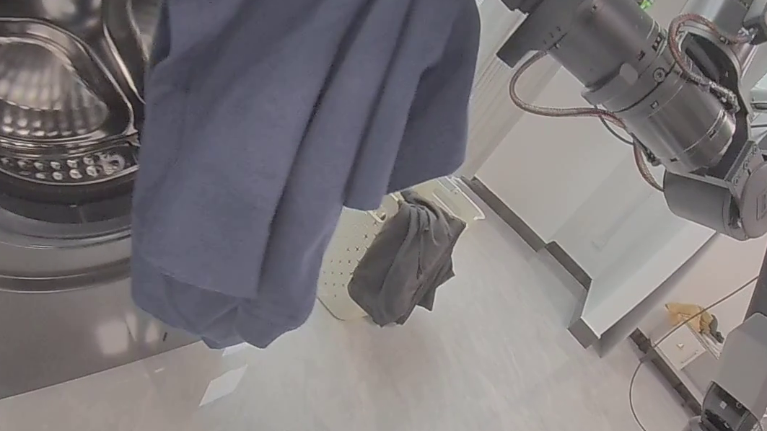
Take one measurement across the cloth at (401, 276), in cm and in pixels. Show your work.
Physical size ≈ 26.8 cm
Edge pixels: (373, 321), (442, 211)
Size in the image = √((442 − 373)² + (321 − 211)²) = 130 px
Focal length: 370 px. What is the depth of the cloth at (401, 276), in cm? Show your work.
Distance from the camera = focal length × physical size ÷ size in the image = 370 × 26.8 ÷ 130 = 76.3 cm
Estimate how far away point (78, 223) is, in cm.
31.1
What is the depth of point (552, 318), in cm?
171.9
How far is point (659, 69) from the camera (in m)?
0.156
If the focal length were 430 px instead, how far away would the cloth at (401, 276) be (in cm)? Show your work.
Distance from the camera = focal length × physical size ÷ size in the image = 430 × 26.8 ÷ 130 = 88.6 cm
